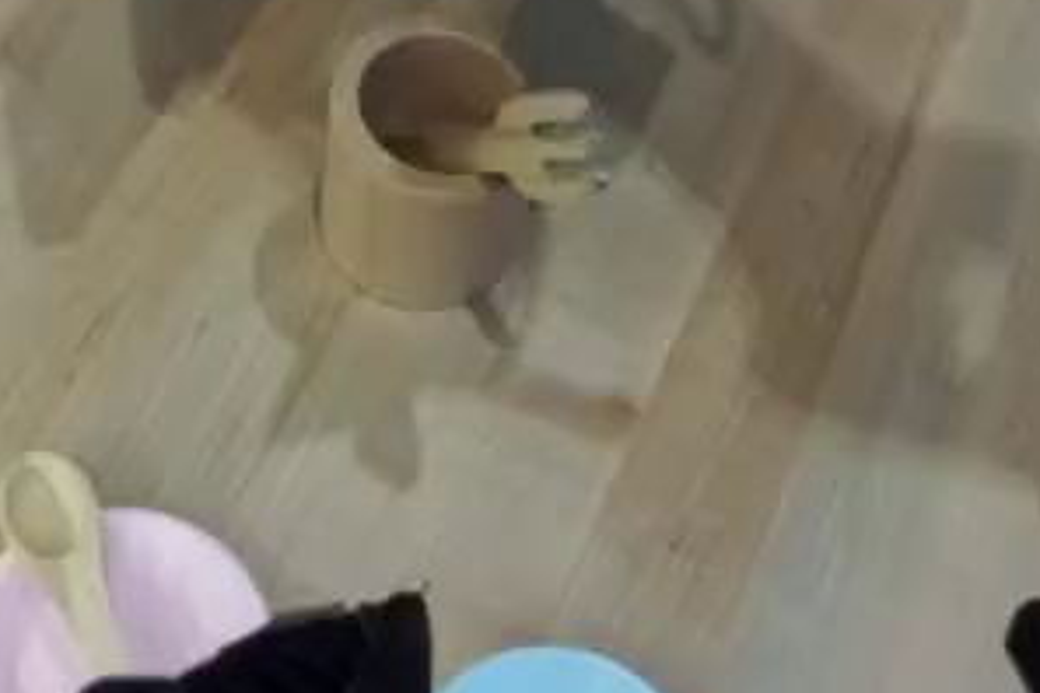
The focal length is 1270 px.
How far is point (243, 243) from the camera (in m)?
0.375
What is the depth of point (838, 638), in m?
0.357
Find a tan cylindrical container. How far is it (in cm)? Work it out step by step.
Pixel: (425, 229)
Endpoints: (425, 29), (425, 306)
Size in the image = 306 - 29 = 277 px
Actual size ≈ 7.4 cm
Distance from the camera = focal length × actual size / size in the image = 1270 × 7.4 / 277 = 33.9 cm
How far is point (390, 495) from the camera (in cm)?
35.4
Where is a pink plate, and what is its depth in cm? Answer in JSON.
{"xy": [183, 593], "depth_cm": 32.9}
